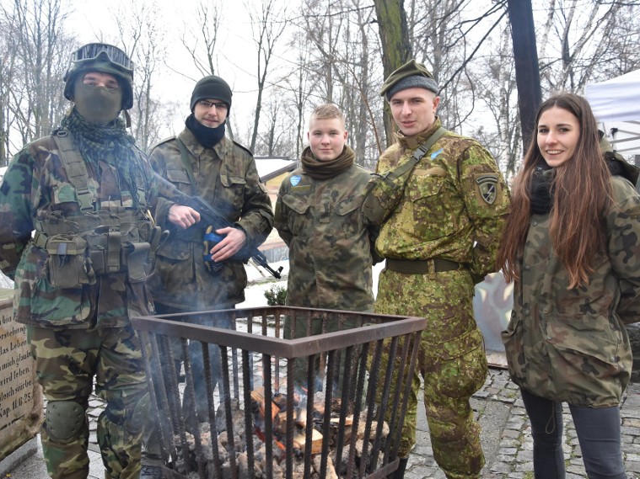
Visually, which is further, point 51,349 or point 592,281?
point 51,349

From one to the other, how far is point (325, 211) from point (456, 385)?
1.37 metres

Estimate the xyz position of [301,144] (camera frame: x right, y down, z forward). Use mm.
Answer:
(-961, -4960, 27402)

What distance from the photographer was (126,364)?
2605 mm

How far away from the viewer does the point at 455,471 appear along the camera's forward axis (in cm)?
249

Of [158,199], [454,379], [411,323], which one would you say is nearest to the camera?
[411,323]

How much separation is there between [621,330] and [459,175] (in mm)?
978

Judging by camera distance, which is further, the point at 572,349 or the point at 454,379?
the point at 454,379

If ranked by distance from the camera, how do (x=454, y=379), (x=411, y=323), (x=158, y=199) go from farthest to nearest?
(x=158, y=199)
(x=454, y=379)
(x=411, y=323)

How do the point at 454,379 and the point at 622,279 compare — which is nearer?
the point at 622,279

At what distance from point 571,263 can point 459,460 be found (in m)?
1.10

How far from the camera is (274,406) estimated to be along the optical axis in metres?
2.15

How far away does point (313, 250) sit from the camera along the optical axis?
11.0 ft

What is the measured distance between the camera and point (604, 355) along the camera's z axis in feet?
6.52

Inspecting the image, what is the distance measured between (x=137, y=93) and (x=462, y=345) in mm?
26966

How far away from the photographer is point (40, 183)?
8.08 feet

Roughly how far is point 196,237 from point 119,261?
74 centimetres

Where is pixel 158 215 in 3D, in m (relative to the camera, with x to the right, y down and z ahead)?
(-0.93, -0.14, 3.07)

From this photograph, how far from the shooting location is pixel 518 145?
1755cm

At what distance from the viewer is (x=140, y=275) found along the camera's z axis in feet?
8.45

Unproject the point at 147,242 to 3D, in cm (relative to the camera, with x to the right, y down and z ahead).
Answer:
(-87, 1, 268)

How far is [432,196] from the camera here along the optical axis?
2561 mm

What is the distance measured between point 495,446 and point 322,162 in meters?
2.30
